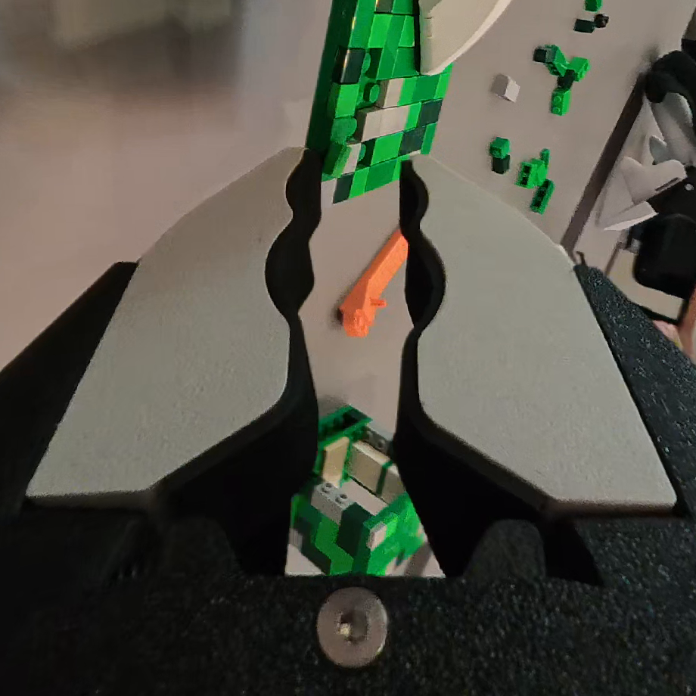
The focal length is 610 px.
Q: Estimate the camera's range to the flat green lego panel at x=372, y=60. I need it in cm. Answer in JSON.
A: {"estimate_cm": 13.5}
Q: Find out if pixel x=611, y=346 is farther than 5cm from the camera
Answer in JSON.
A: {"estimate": true}
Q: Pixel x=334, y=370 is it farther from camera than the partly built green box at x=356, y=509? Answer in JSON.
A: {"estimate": true}
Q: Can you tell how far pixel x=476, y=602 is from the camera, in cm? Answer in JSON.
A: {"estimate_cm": 5.7}
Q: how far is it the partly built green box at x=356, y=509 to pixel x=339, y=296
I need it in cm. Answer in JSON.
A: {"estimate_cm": 8.9}
